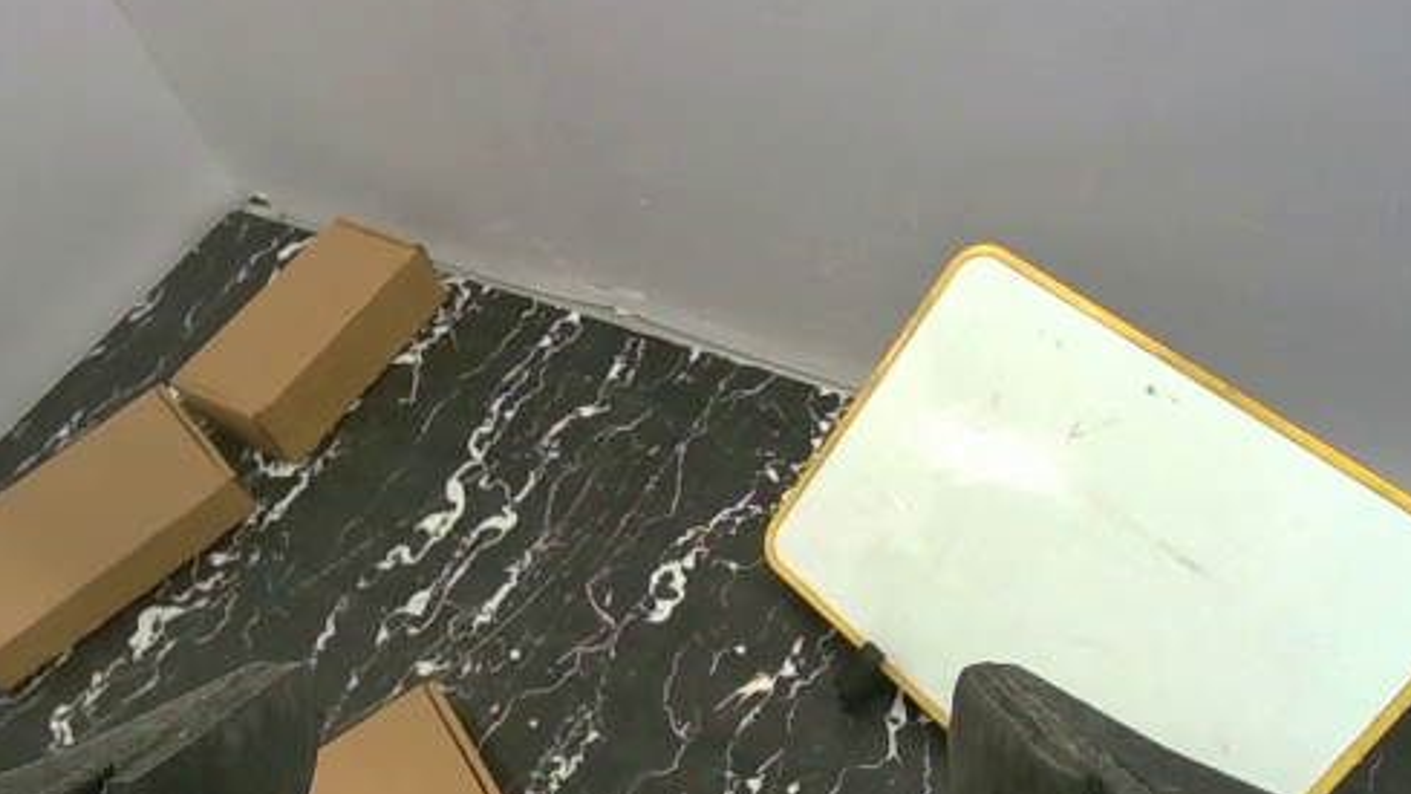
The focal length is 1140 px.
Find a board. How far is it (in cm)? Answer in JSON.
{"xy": [1043, 495], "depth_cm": 56.1}
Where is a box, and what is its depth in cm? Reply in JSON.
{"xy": [139, 495], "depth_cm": 77.1}
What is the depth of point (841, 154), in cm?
63.7
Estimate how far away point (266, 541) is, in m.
0.769
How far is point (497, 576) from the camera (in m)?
0.717
